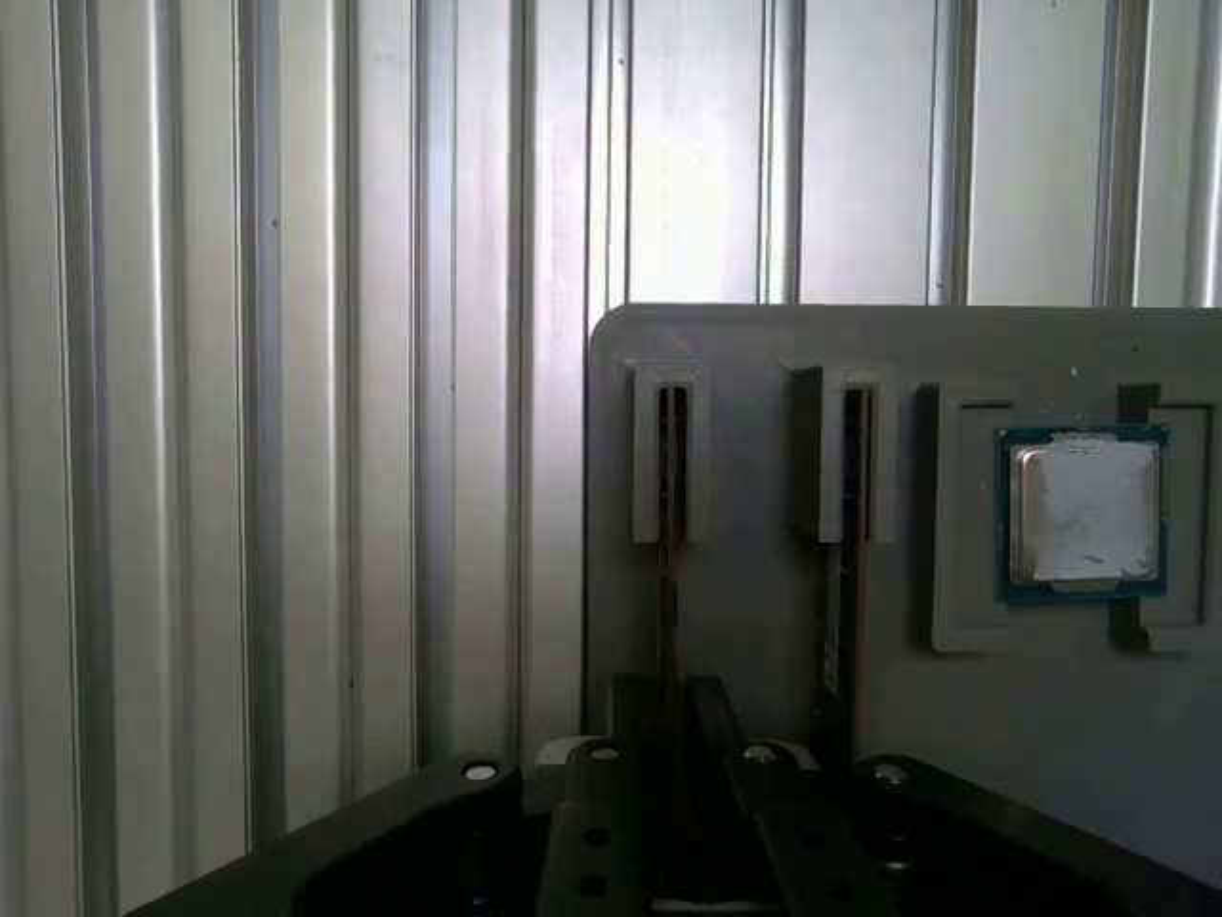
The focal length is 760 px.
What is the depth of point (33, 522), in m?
0.171
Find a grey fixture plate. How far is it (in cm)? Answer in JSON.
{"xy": [1079, 707], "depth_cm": 17.1}
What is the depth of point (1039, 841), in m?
0.085
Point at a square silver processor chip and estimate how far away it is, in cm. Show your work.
Location: (1083, 488)
Edge pixels: (1084, 434), (1084, 589)
Apparent span = 589 - 434 = 155 px
Real span ~ 3.3 cm
Distance from the camera = focal length * real span / apparent span = 760 * 3.3 / 155 = 16.2 cm
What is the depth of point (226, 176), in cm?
16.7
